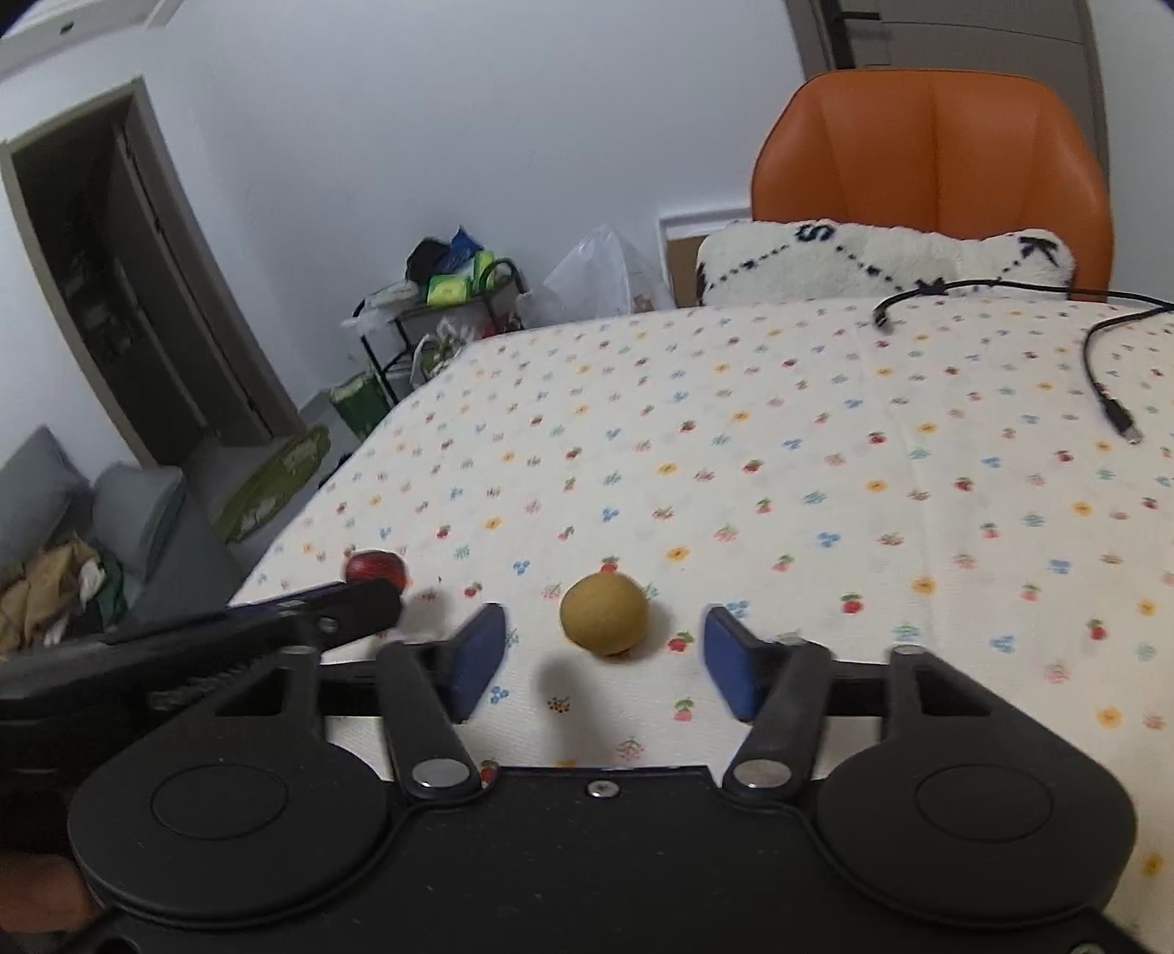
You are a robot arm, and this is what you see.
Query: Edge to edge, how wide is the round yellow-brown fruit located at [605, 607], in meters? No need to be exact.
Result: 0.03 m
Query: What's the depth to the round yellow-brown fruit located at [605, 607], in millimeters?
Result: 160 mm
